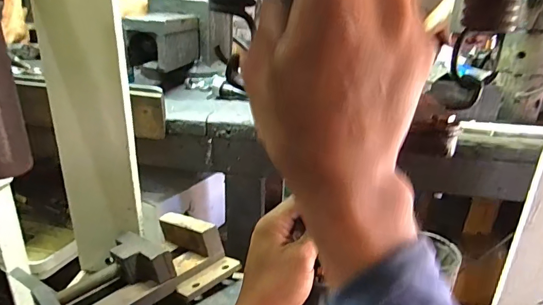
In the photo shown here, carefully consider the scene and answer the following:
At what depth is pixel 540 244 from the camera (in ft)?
1.739

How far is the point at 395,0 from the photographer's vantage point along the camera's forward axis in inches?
6.22

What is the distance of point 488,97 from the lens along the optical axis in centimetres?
66.9

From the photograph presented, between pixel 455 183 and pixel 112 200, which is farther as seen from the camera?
pixel 455 183

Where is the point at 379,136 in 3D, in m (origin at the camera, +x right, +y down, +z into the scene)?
(0.048, -0.007, 0.175)

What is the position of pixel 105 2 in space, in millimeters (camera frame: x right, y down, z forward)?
(-195, -175, 481)

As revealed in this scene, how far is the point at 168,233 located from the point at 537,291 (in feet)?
1.785

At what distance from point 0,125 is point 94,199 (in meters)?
0.458

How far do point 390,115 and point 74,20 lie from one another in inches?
17.82

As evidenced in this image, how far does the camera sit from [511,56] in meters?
0.704

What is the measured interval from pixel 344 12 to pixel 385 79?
1.27 inches

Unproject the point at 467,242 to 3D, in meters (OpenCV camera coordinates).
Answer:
(0.517, 0.239, 1.033)

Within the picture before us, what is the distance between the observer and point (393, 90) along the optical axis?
0.550 feet

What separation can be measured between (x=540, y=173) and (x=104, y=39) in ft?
1.861

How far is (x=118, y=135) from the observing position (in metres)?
0.539

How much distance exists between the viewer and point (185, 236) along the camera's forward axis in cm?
54.1

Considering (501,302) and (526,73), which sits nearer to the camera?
(501,302)

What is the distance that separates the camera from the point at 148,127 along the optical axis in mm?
680

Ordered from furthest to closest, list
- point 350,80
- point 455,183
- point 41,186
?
1. point 41,186
2. point 455,183
3. point 350,80

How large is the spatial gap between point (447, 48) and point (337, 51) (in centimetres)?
95.7

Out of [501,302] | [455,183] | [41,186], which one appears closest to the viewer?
[501,302]

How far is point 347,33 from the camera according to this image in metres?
0.152

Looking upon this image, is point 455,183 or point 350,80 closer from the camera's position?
point 350,80
